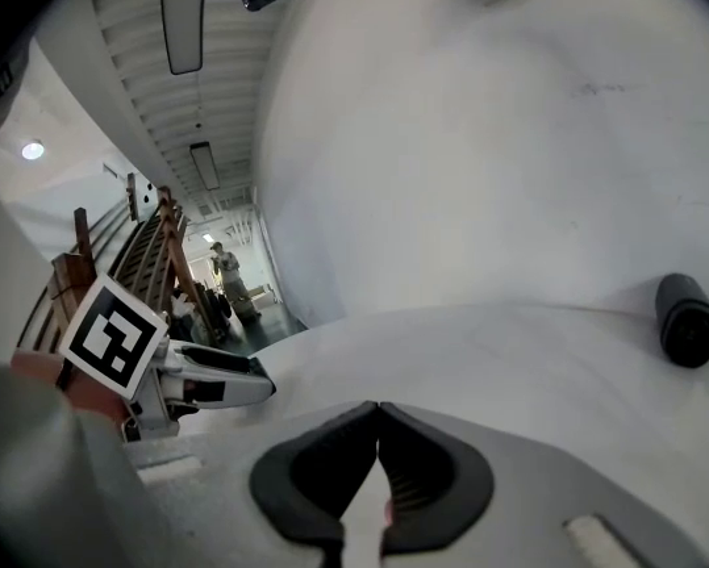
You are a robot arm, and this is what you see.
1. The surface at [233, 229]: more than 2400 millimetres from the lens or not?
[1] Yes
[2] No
1
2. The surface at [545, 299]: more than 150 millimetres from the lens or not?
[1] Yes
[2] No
1
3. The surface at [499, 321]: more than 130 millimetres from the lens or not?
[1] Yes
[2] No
1
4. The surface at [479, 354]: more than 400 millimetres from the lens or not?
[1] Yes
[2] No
2
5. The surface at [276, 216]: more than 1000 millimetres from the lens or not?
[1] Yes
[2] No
1
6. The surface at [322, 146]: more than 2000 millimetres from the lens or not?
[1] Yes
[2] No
2
